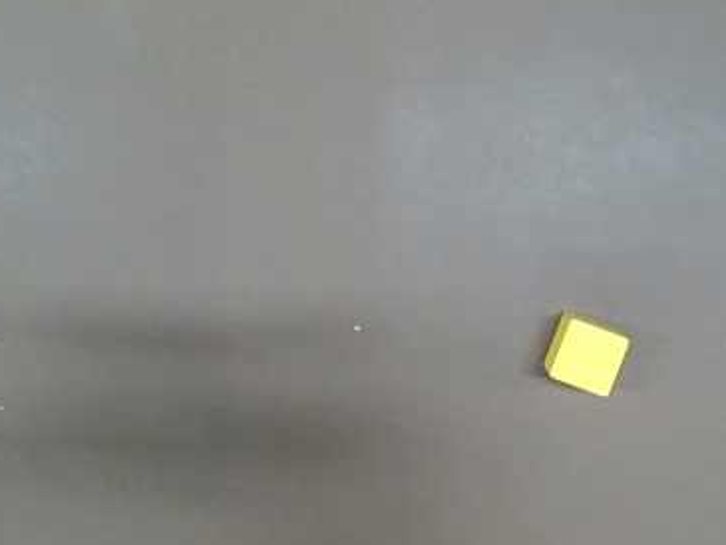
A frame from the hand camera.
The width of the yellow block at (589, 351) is 5 centimeters.
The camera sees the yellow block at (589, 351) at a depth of 60 centimeters.
